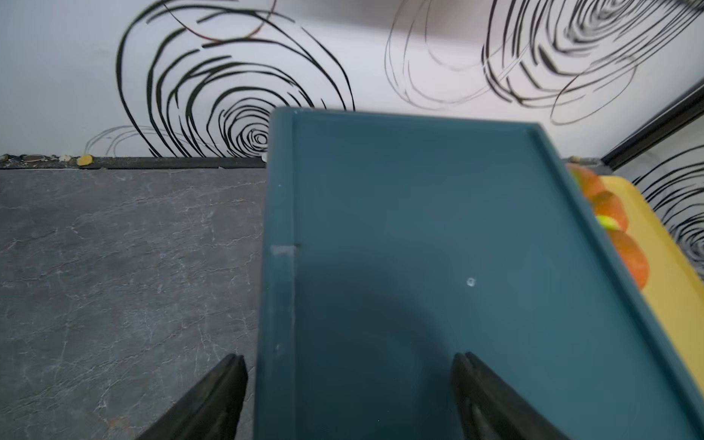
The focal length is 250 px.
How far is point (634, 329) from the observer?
4.83 inches

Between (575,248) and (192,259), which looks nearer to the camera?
(575,248)

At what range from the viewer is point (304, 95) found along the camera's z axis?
0.362m

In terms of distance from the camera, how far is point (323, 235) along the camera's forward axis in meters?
0.113

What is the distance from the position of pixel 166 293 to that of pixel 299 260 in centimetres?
27.7

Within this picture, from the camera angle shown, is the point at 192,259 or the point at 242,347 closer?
the point at 242,347

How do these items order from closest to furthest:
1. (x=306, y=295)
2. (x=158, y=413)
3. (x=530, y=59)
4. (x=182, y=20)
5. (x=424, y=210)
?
(x=306, y=295) < (x=424, y=210) < (x=158, y=413) < (x=182, y=20) < (x=530, y=59)

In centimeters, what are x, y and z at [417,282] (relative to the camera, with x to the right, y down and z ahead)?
(2.9, 2.6, 11.2)

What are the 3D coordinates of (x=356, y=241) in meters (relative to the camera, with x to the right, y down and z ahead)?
(0.002, 0.009, 0.115)

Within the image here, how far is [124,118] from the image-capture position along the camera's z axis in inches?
13.39

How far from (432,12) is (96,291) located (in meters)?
0.492

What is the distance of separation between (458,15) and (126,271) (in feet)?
1.616

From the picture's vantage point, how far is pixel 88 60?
0.281 metres

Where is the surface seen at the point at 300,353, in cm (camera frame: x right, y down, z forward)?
(-1.9, 4.5, 9.1)

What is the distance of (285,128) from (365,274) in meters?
0.083

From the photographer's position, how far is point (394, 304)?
0.348 ft

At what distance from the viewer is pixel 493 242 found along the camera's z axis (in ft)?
0.426

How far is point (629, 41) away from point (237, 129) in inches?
23.17

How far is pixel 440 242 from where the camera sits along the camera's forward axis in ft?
0.406

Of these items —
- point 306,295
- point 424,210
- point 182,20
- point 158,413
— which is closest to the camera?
point 306,295

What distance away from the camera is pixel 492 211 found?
139 mm

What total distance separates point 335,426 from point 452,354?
5.1 cm

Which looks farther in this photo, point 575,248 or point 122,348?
point 122,348
